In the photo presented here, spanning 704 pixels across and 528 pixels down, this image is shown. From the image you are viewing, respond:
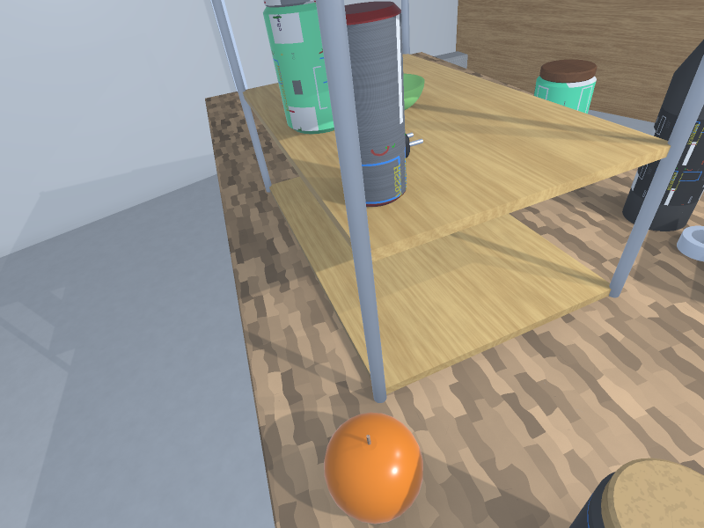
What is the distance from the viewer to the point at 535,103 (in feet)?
1.473

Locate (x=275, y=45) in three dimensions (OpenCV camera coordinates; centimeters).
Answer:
(-7.8, -22.4, 40.3)

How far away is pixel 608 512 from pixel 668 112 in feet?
1.555

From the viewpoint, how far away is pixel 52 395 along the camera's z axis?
161.8 centimetres

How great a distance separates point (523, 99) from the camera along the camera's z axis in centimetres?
46.2

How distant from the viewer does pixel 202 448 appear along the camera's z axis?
4.489 feet

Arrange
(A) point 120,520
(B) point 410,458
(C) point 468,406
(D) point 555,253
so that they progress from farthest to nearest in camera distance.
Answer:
(A) point 120,520, (D) point 555,253, (C) point 468,406, (B) point 410,458

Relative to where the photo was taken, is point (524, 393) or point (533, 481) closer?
point (533, 481)

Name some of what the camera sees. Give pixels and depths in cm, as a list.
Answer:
- can (378, 97): 26.1 cm

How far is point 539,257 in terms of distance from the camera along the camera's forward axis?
1.647 feet

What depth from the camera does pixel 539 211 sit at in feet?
1.955

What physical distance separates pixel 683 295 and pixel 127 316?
2.112 metres

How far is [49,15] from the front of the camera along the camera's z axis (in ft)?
6.985

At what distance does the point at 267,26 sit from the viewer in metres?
0.402

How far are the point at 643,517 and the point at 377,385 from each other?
214 millimetres

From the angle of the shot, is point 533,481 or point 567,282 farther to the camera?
point 567,282

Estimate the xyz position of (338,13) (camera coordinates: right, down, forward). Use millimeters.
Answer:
(-6, -113, 178)

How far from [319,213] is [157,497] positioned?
117.7 centimetres
